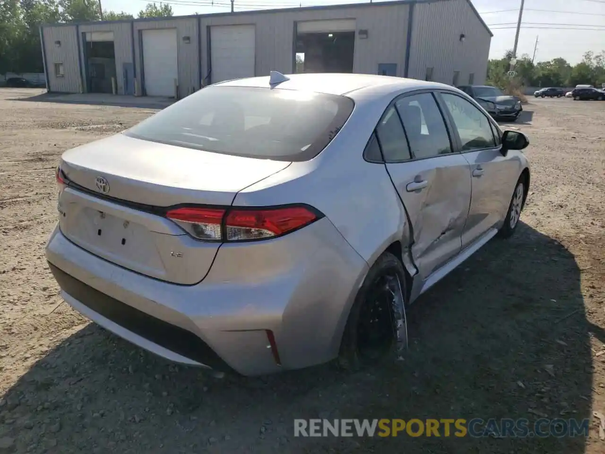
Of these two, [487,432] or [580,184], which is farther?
[580,184]

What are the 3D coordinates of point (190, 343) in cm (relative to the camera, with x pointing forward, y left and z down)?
(204, 49, 51)

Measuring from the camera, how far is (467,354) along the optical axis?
2924mm

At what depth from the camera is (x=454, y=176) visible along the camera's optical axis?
3246 millimetres

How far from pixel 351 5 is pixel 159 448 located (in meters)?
25.2

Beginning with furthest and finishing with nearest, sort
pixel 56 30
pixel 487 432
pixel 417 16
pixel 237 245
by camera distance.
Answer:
pixel 56 30 → pixel 417 16 → pixel 487 432 → pixel 237 245

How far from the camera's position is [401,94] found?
3.00 meters

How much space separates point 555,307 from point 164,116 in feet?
10.4

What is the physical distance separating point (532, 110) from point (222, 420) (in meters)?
31.9

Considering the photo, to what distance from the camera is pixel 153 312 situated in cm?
206

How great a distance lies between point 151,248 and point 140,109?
21.7 meters

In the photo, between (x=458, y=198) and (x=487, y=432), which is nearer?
(x=487, y=432)

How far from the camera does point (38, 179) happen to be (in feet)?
22.0

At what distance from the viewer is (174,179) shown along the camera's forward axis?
6.73ft

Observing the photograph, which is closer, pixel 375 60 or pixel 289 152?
pixel 289 152

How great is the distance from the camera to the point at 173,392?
2.50 m

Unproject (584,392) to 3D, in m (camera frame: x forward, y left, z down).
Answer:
(2.61, -1.57, 0.92)

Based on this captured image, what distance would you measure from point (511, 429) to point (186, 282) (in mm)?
1754

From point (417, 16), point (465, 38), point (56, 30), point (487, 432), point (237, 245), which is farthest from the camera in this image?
point (56, 30)

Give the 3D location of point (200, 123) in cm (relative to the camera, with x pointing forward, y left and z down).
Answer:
(283, 62, -63)

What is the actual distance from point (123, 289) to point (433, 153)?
6.92 feet

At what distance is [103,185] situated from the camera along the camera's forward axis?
2193 mm

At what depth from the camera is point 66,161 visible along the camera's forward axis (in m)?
2.48
